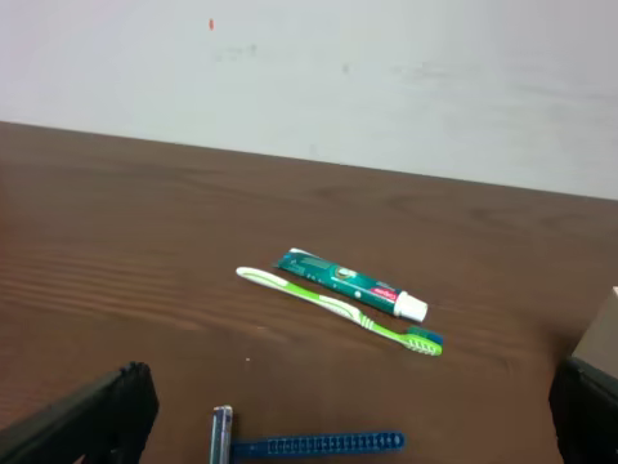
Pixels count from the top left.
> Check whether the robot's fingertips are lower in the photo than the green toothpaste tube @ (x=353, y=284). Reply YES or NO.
YES.
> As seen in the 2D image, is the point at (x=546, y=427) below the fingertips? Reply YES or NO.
YES.
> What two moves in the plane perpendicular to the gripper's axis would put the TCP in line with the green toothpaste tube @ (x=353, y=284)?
To line the gripper up with the green toothpaste tube @ (x=353, y=284) in its own frame, it should move 1 cm right and 13 cm down.
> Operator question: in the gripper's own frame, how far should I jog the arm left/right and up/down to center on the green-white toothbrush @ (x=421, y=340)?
The gripper should go 6 cm right and 15 cm down.
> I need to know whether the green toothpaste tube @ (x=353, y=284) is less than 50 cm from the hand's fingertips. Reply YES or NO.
YES.
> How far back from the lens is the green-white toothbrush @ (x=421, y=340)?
It's about 32 cm away.
